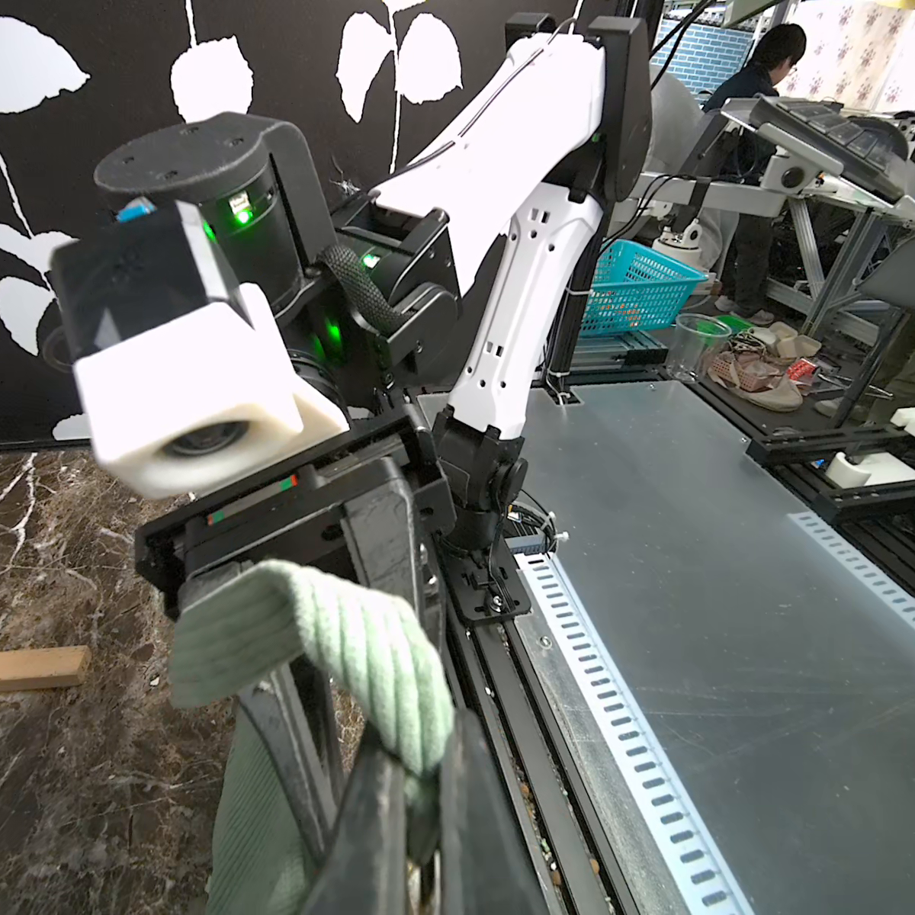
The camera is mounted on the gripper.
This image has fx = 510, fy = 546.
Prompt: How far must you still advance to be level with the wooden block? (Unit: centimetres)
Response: Roughly 22.0 cm.

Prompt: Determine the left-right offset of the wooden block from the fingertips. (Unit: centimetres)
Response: Left by 30.4 cm.

